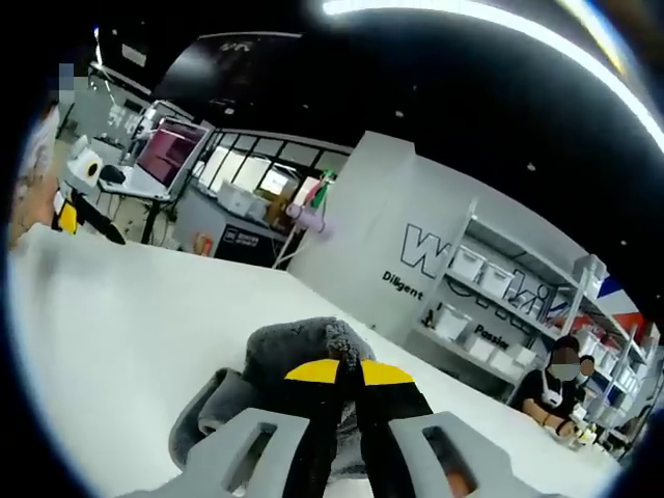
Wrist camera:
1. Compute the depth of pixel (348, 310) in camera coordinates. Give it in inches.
around 105.1 inches
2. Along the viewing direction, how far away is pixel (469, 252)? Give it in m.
around 1.742 metres
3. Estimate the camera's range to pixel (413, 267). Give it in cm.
around 250.1 centimetres
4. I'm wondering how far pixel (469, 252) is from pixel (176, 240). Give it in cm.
around 329.3 centimetres
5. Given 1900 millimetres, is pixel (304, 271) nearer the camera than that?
nope
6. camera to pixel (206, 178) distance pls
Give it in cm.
around 497.7 centimetres
